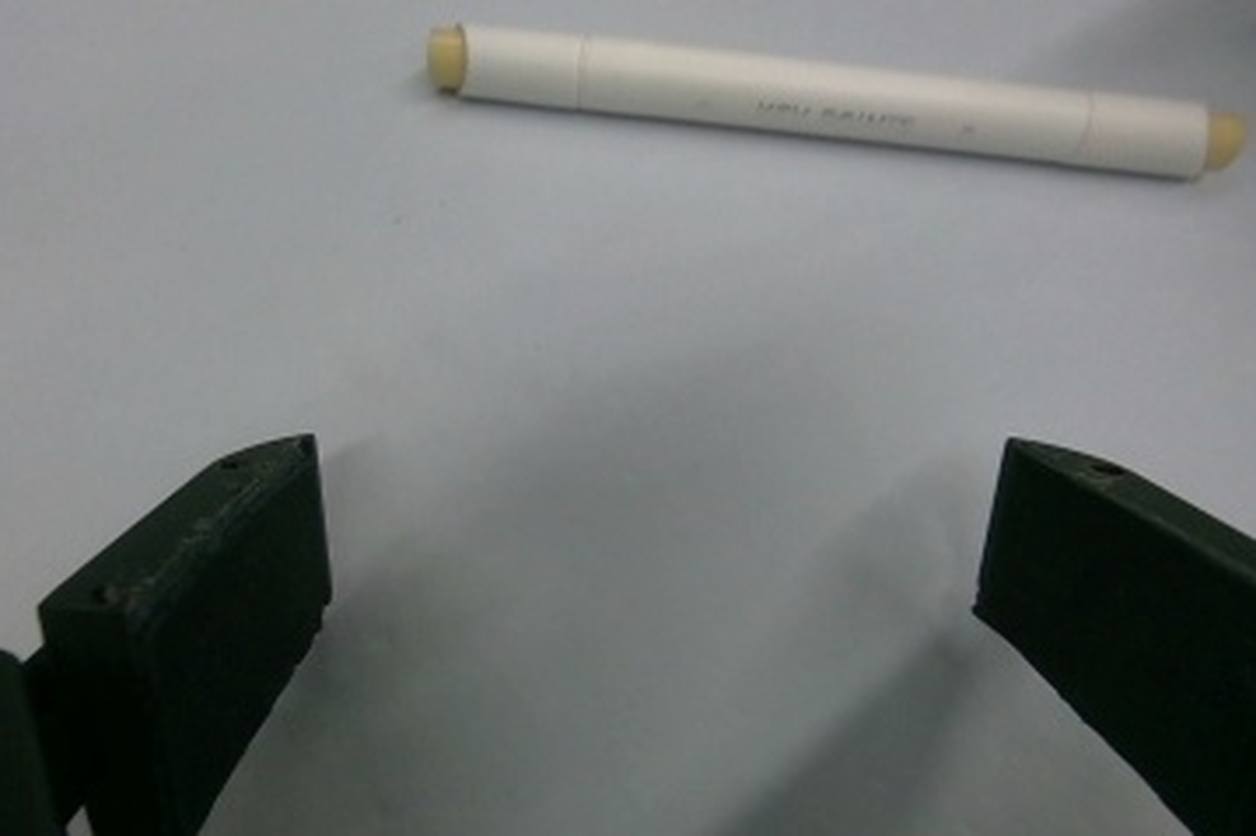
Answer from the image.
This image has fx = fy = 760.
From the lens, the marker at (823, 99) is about 14 cm away.
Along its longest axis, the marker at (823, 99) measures 15 cm.
